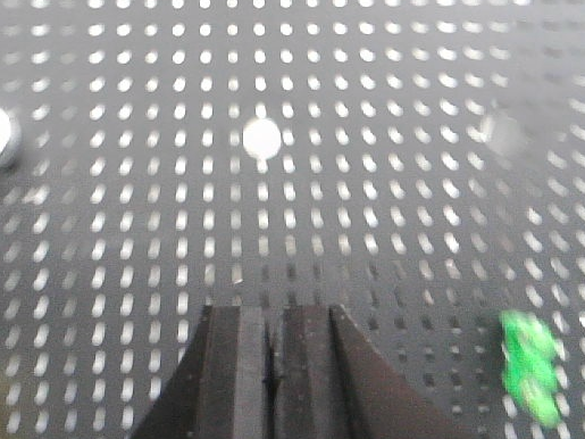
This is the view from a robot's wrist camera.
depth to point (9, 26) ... 0.321 m
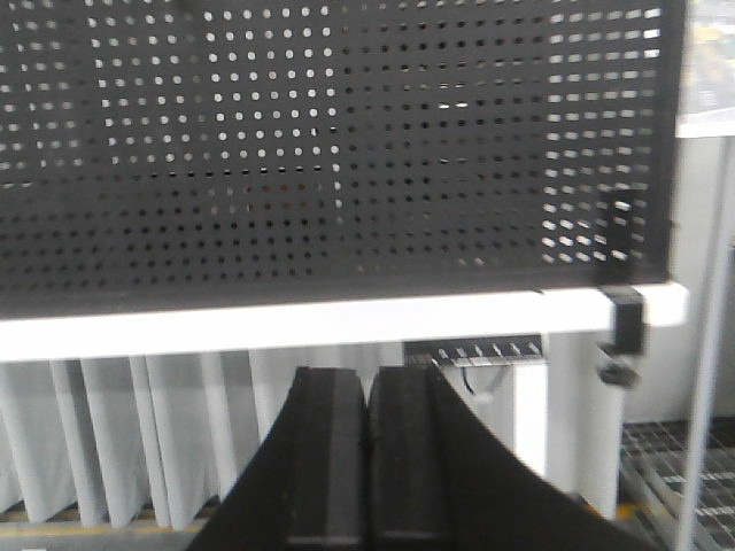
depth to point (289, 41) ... 0.483 m
